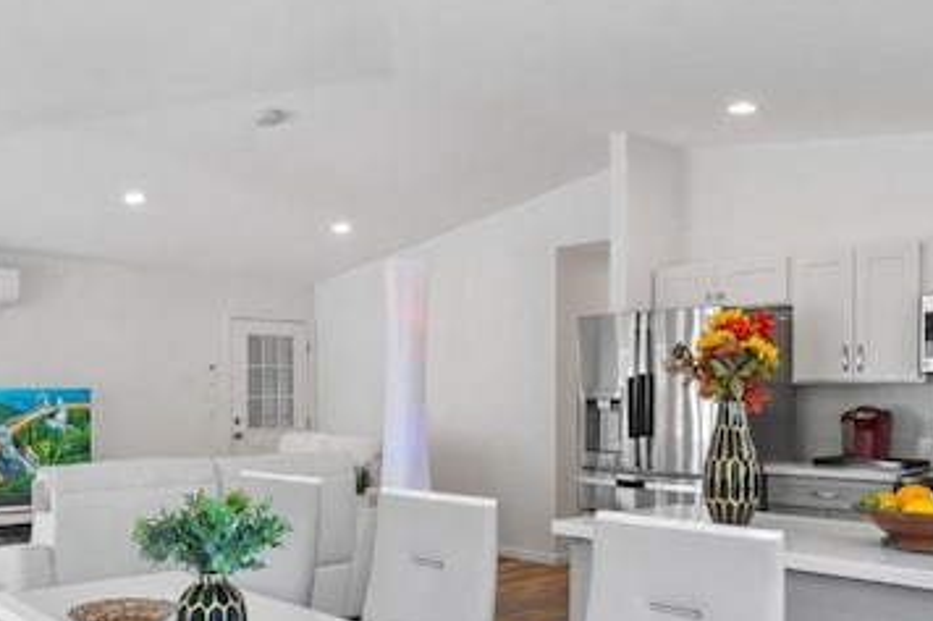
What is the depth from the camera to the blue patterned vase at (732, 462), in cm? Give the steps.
Opposite edges: (732, 399), (732, 525)
Real size across the line of sight ≈ 33.1 cm
Size in pixels = 525 - 399 = 126 px
Focal length ≈ 950 px
Depth = focal length · real size / size in pixels = 950 · 33.1 / 126 = 249.6 cm
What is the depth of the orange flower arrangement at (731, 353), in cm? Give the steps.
Opposite edges: (668, 359), (780, 359)
Real size across the line of sight ≈ 29.5 cm
Size in pixels = 780 - 668 = 112 px
Depth = focal length · real size / size in pixels = 950 · 29.5 / 112 = 250.2 cm
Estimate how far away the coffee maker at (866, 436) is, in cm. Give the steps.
Opposite edges: (866, 405), (866, 461)
Real size across the line of sight ≈ 27.7 cm
Size in pixels = 461 - 405 = 56 px
Depth = focal length · real size / size in pixels = 950 · 27.7 / 56 = 469.9 cm
